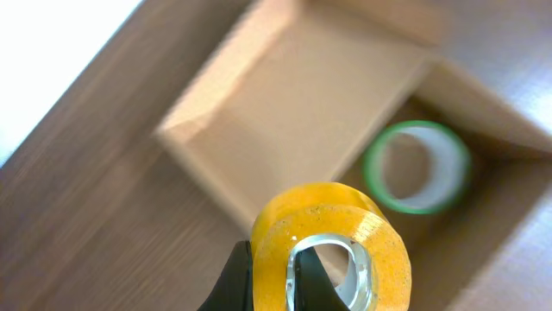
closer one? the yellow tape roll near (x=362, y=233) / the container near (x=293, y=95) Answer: the yellow tape roll
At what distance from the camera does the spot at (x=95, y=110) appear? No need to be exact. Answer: 34 cm
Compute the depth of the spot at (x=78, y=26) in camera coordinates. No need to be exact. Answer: 31 cm
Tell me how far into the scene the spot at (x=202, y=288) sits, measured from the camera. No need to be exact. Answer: 33 cm
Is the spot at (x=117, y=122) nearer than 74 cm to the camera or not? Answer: yes
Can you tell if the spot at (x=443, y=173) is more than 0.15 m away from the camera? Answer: yes
